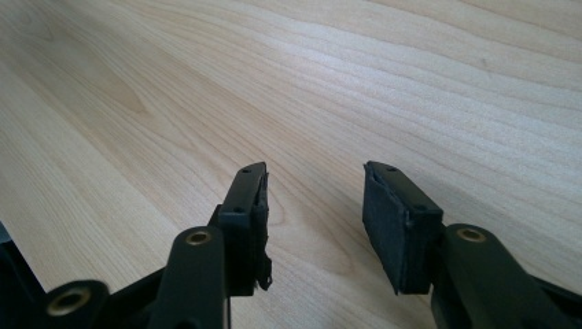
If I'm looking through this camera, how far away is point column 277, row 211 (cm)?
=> 13.9 centimeters.
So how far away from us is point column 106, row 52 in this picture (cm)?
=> 21.8 centimeters.
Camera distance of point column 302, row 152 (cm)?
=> 14.3 centimeters.
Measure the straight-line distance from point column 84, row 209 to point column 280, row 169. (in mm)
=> 130 millimeters.
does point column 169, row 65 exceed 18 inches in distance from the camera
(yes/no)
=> No.
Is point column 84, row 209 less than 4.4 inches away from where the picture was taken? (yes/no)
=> No.
